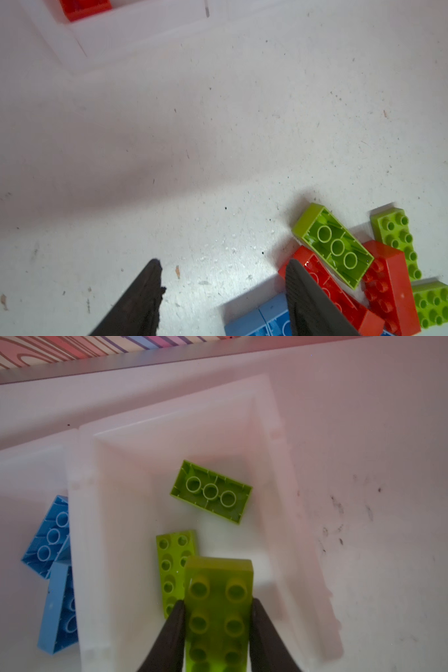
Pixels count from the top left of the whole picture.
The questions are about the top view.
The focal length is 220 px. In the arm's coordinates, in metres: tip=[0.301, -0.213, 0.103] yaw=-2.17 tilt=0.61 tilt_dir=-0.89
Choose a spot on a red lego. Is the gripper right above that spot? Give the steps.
Red lego: pixel (391, 289)
Going straight down, the gripper lands at: (198, 225)
Offset right in the picture ≈ 0.155 m
Offset up in the picture ≈ -0.049 m
Picture right, in the arm's axes = (cos(yaw), sin(yaw)) = (cos(-2.17), sin(-2.17)) = (-0.564, -0.826)
Picture up, in the arm's axes = (-sin(yaw), cos(yaw)) = (0.826, -0.564)
Move = offset right × picture right + offset up × picture up = 0.155 × (-0.564, -0.826) + (-0.049) × (0.826, -0.564) = (-0.128, -0.100) m
New position = tip + move = (0.301, -0.213) + (-0.128, -0.100) = (0.173, -0.313) m
Distance to move = √((-0.128)² + (-0.100)²) = 0.162 m
Lined up (within 0.02 m)? 0.162 ≥ 0.02, so no
